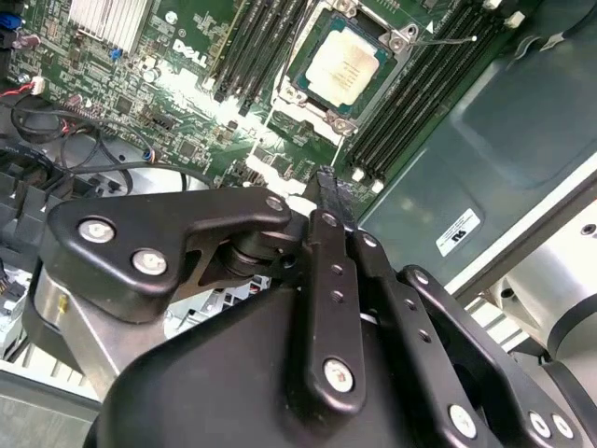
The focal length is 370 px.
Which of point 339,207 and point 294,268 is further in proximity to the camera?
point 339,207

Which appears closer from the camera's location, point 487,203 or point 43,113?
point 487,203

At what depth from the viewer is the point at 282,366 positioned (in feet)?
0.221

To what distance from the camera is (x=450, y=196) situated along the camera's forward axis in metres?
0.243

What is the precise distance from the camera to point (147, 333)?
7.1cm

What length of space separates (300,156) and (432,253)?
13.8cm

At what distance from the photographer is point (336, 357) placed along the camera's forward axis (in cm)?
6.5

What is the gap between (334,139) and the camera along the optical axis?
0.975 feet

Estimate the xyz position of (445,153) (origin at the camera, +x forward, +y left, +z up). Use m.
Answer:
(0.271, -0.109, 0.050)

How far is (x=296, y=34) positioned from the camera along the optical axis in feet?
0.856

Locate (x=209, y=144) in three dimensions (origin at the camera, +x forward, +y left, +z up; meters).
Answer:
(0.309, 0.073, 0.065)

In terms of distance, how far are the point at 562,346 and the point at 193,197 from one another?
1.144ft

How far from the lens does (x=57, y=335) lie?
0.076 m

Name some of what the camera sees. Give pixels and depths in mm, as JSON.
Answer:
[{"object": "whole chip", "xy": [347, 68], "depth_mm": 266}]

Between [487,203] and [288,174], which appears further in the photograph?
[288,174]

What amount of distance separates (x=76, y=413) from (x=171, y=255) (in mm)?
260

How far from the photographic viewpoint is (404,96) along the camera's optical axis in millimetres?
283

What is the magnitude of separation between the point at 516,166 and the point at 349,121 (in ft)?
0.425
